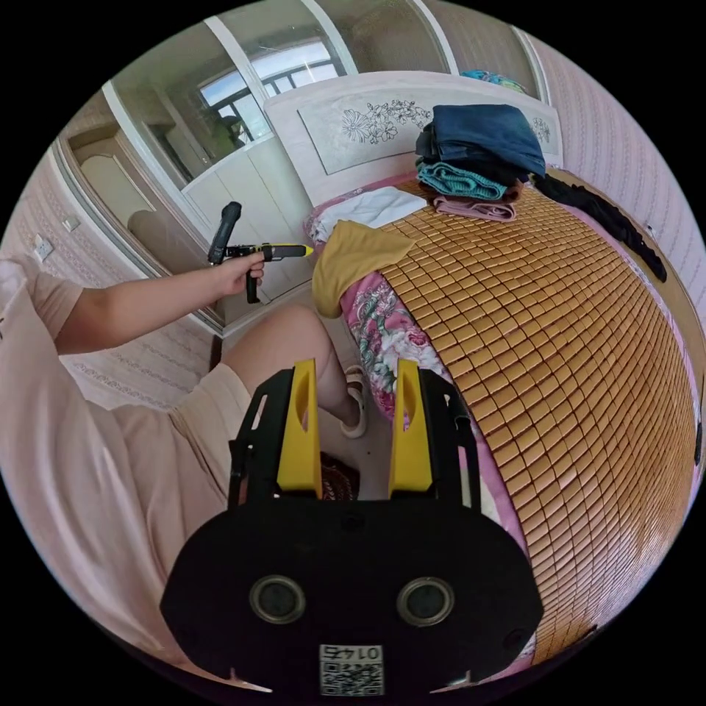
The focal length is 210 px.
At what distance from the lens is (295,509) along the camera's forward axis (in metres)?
0.05

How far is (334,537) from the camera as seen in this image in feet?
0.13

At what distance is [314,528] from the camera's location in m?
0.04

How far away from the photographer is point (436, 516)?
44 millimetres

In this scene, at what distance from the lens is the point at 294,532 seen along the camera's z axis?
4.1cm

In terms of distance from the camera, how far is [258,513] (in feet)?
0.14

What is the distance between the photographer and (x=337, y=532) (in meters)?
0.04

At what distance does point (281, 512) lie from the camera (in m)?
0.04
